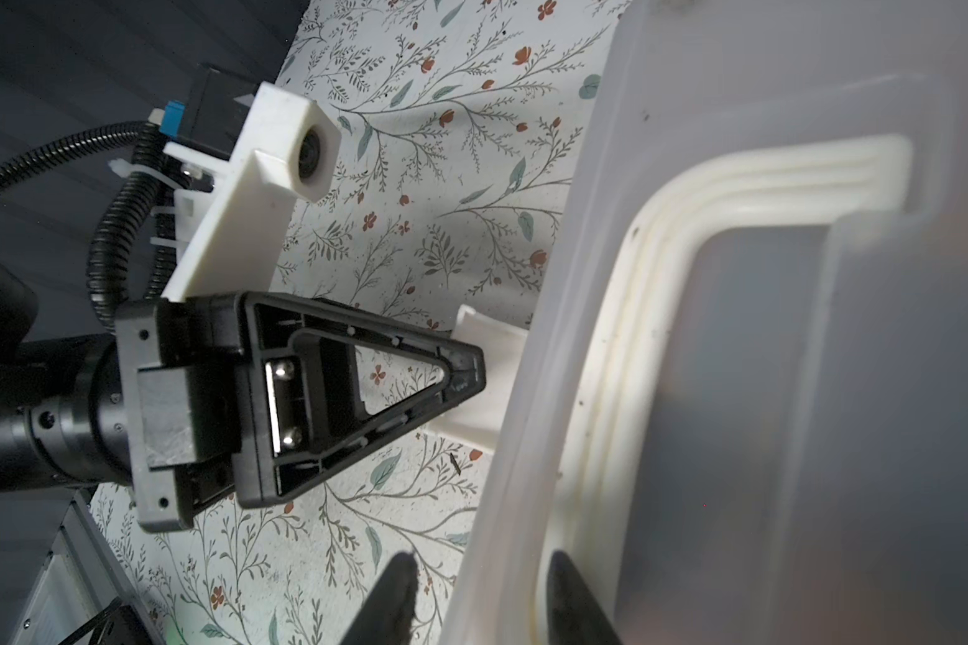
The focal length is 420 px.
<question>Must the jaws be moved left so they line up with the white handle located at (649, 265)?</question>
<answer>nope</answer>
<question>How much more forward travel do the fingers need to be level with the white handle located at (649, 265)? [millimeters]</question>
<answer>~34 mm</answer>
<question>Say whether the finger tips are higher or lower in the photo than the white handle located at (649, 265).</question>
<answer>lower</answer>
